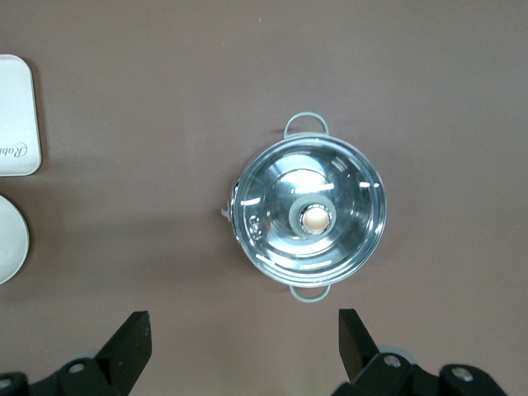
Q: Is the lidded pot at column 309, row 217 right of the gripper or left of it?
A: That's right.
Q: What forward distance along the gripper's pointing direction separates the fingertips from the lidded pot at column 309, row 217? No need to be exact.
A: 29 centimeters forward.
